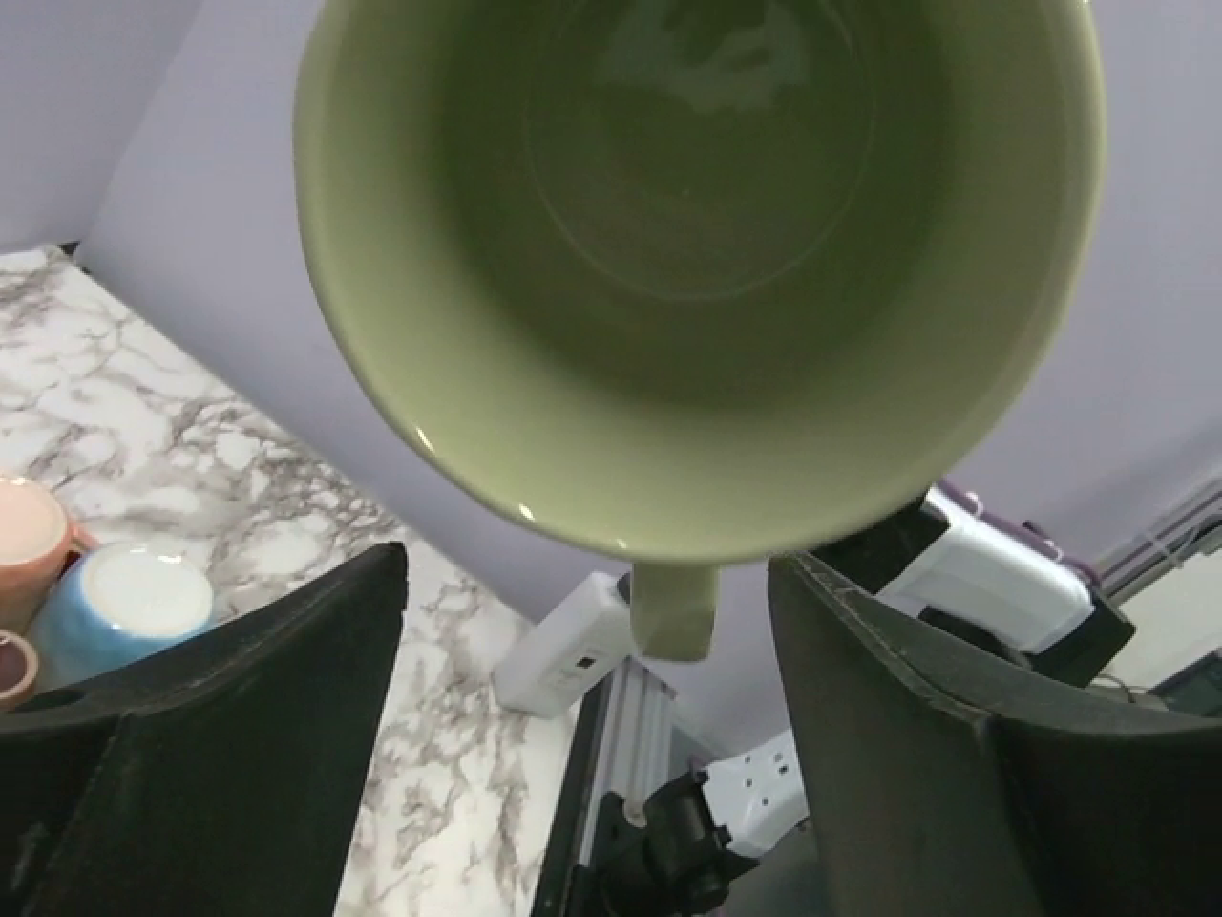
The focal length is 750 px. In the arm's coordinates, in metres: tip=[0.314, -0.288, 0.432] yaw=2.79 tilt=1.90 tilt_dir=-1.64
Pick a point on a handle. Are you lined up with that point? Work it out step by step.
Handle: at (673, 602)
Where the gripper would land, going straight down: (584, 562)
Offset right in the picture: about 0.007 m
Offset up in the picture: about -0.025 m
Picture right, in the arm's axes = (cos(yaw), sin(yaw)) = (cos(2.79), sin(2.79)) = (-0.939, 0.344)
Picture up, in the arm's axes = (-sin(yaw), cos(yaw)) = (-0.344, -0.939)
Move = offset right * picture right + offset up * picture up = 0.007 * (-0.939, 0.344) + (-0.025) * (-0.344, -0.939) = (0.002, 0.026) m
New position = tip + move = (0.314, -0.288) + (0.002, 0.026) = (0.316, -0.262) m
Length of the move = sqrt(0.002^2 + 0.026^2) = 0.026 m
Lined up (within 0.02 m)? 0.026 >= 0.02, so no
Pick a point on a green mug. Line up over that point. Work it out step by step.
Green mug: at (694, 276)
Where the gripper would land, going straight down: (584, 562)
Offset right in the picture: about -0.015 m (measured parallel to the ground, though from here the point appears right of the landing spot)
Offset up in the picture: about 0.031 m
Picture right, in the arm's axes = (cos(yaw), sin(yaw)) = (cos(2.79), sin(2.79)) = (-0.939, 0.344)
Picture up, in the arm's axes = (-sin(yaw), cos(yaw)) = (-0.344, -0.939)
Move = offset right * picture right + offset up * picture up = -0.015 * (-0.939, 0.344) + 0.031 * (-0.344, -0.939) = (0.003, -0.034) m
New position = tip + move = (0.314, -0.288) + (0.003, -0.034) = (0.317, -0.322) m
Length of the move = sqrt(0.003^2 + (-0.034)^2) = 0.034 m
Already lined up (within 0.02 m)? 0.034 >= 0.02, so no
